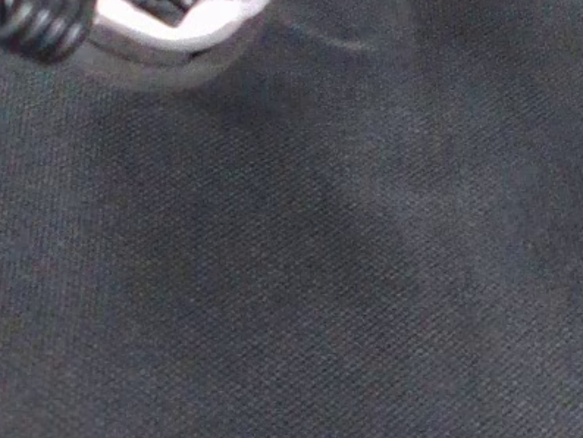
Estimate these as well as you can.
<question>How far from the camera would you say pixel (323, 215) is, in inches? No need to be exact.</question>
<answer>5</answer>
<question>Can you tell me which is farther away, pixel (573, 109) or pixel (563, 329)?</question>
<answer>pixel (573, 109)</answer>
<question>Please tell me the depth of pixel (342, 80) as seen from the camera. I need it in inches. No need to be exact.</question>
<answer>6</answer>
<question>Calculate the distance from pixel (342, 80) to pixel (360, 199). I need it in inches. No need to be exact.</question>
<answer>1</answer>
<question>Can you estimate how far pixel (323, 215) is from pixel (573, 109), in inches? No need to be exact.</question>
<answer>2</answer>
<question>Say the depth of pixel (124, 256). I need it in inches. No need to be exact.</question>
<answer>5</answer>
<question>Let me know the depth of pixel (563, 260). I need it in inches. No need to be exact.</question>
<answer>5</answer>
